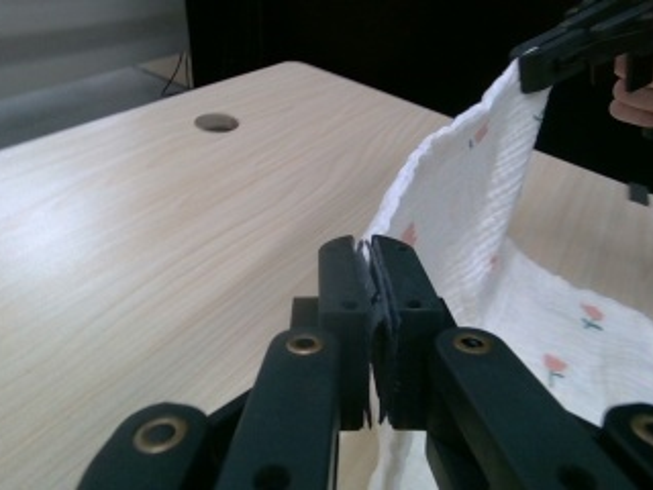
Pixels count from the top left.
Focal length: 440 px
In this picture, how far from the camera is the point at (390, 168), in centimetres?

47.2

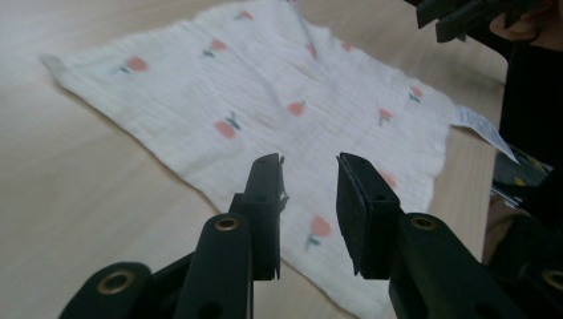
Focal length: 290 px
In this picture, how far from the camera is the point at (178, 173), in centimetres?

18.8

